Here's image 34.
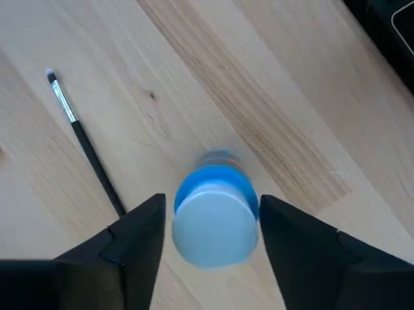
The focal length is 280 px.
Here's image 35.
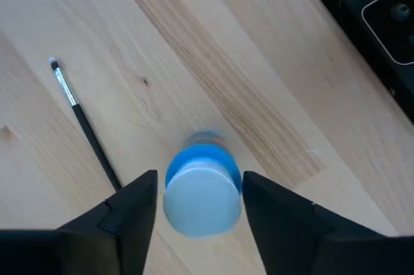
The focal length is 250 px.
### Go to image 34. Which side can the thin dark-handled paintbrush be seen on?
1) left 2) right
1)

